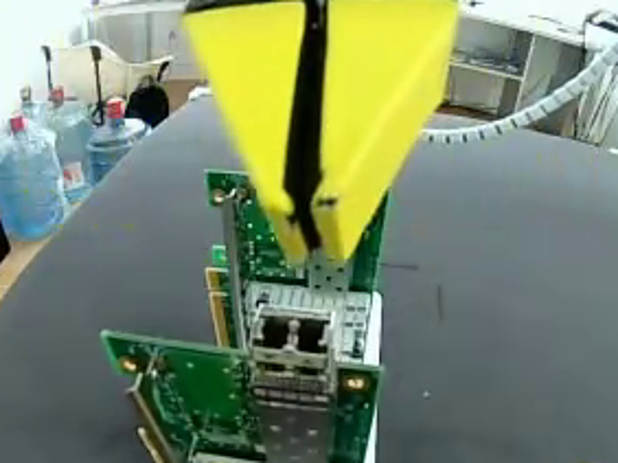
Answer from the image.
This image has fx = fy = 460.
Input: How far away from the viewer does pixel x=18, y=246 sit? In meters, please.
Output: About 1.595m.
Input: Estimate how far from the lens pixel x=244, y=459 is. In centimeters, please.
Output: About 11.8cm.
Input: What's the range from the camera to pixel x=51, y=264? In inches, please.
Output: About 14.0in.
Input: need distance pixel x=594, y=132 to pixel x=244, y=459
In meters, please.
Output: About 2.611m.
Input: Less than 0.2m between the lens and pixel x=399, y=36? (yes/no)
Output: Yes.
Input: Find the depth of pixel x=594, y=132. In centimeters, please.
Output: About 212.7cm.
